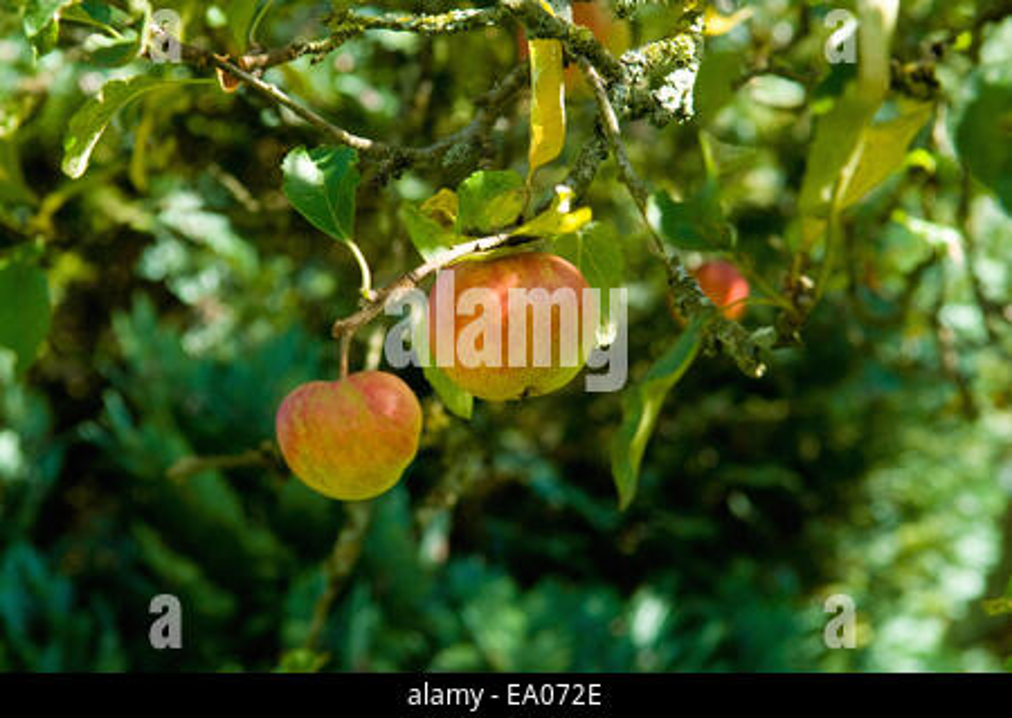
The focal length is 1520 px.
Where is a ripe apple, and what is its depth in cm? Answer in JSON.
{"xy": [511, 325], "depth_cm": 68.1}
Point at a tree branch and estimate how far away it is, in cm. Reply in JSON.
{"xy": [671, 262], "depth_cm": 66.3}
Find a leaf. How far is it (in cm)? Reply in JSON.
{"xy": [648, 410], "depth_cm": 60.8}
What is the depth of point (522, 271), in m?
0.682
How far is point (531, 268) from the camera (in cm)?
68.1
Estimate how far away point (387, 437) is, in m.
0.730
